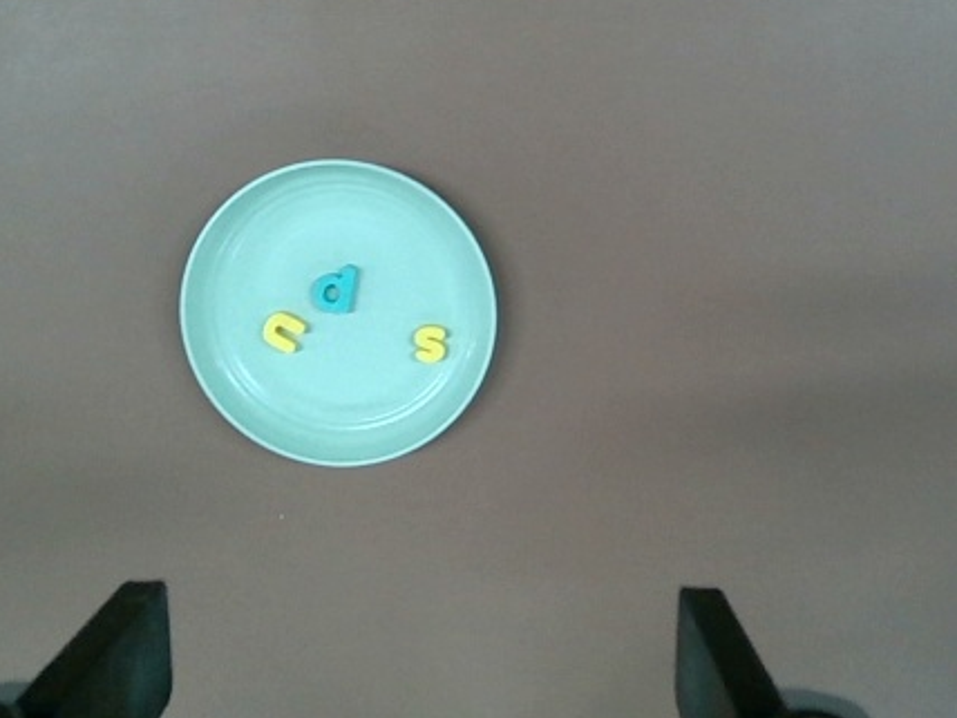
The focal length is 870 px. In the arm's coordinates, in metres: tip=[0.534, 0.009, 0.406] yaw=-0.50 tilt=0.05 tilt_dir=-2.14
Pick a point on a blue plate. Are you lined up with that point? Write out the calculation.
Blue plate: pixel (340, 365)
Where the gripper would land: (467, 281)
Offset right in the image ≈ -0.085 m
Offset up in the image ≈ -0.057 m
Image right, in the arm's axes = (cos(yaw), sin(yaw)) = (cos(-0.50), sin(-0.50)) = (0.878, -0.479)
Image up, in the arm's axes = (-sin(yaw), cos(yaw)) = (0.479, 0.878)
Move = offset right × image right + offset up × image up = -0.085 × (0.878, -0.479) + (-0.057) × (0.479, 0.878) = (-0.102, -0.009) m
Goal = tip + move = (0.534, 0.009) + (-0.102, -0.009) = (0.432, 0.000) m
Distance to move = √((-0.102)² + (-0.009)²) = 0.102 m
Lined up (within 0.02 m)? 0.102 ≥ 0.02, so no
